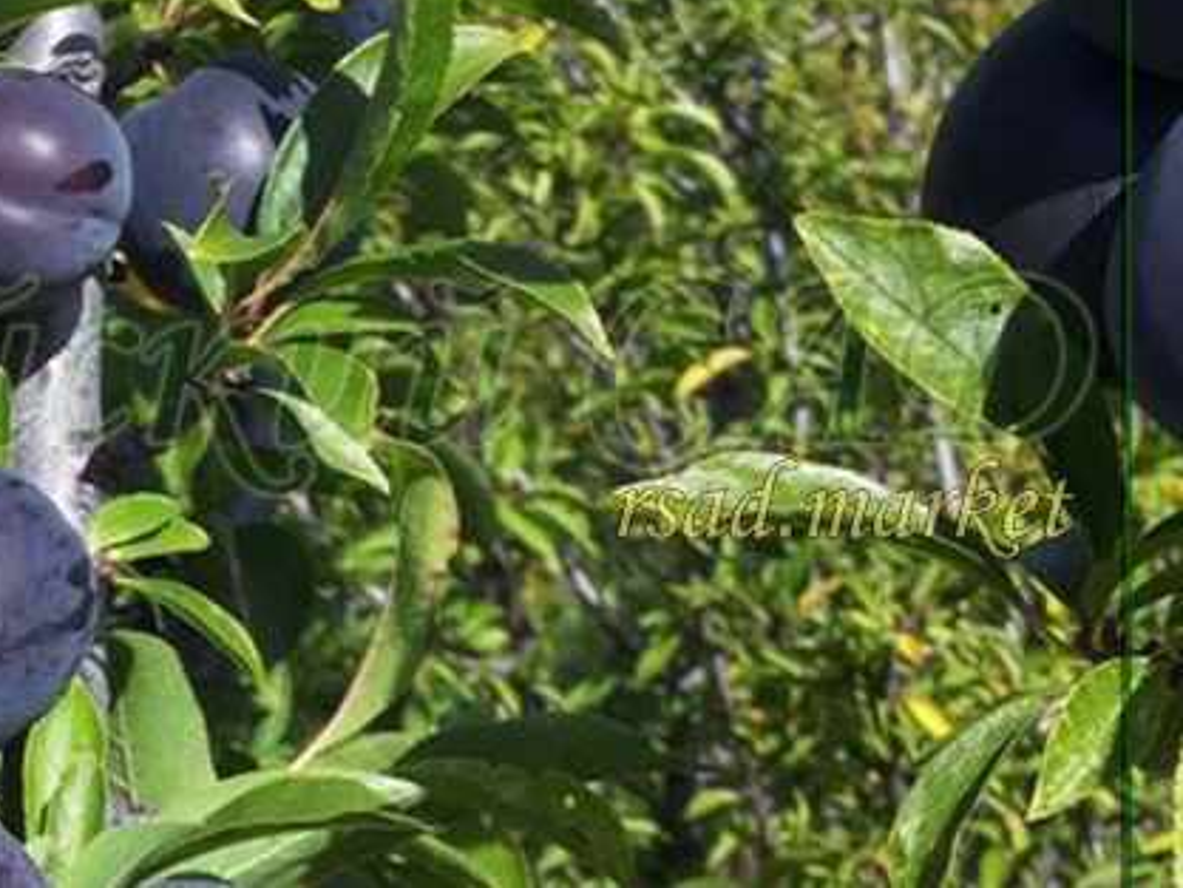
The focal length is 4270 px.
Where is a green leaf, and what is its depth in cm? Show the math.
Location: (801, 512)
Edges: (614, 492), (1017, 551)
Apparent size = √((1017 - 614)² + (551 - 492)²) = 407 px
Real size ≈ 5.9 cm
Depth = focal length × real size / apparent size = 4270 × 5.9 / 407 = 61.9 cm
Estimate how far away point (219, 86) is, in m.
0.78
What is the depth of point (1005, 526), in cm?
64.0
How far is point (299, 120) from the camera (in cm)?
76.6
